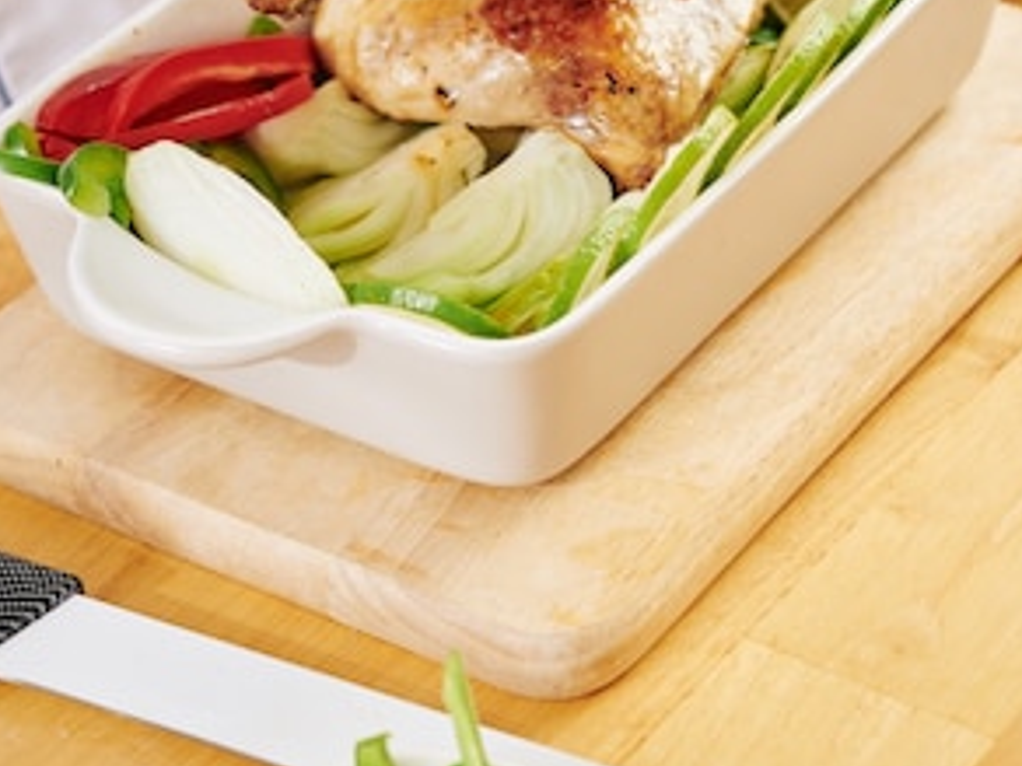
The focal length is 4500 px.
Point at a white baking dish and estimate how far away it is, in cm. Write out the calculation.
Pixel: (607, 330)
Edge pixels: (124, 351), (978, 50)
Apparent size = sqrt((978 - 124)^2 + (351 - 50)^2) = 905 px
True size: about 26.5 cm
Distance from the camera = focal length * true size / apparent size = 4500 * 26.5 / 905 = 131.8 cm
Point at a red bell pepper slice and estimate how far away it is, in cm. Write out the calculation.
Pixel: (180, 92)
Edge pixels: (36, 124), (316, 64)
Apparent size = sqrt((316 - 36)^2 + (124 - 64)^2) = 286 px
True size: about 8.9 cm
Distance from the camera = focal length * true size / apparent size = 4500 * 8.9 / 286 = 140.0 cm
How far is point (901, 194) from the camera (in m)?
1.438
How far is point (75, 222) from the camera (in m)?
1.340
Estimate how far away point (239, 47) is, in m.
1.417
